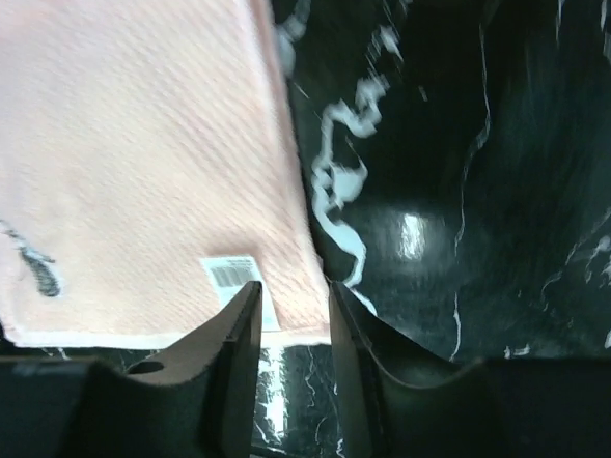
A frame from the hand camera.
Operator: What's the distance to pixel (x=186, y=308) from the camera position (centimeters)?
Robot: Approximately 23.9cm.
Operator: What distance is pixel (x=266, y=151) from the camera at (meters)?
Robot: Pixel (x=266, y=151) sits about 0.186m away.
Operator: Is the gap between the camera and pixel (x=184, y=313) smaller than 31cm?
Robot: Yes.
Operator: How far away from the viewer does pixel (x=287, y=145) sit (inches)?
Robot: I'd estimate 7.2in.
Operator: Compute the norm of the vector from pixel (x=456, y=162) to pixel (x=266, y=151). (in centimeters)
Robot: About 8.3cm apart.
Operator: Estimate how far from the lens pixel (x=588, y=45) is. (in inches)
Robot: Maybe 5.6in.
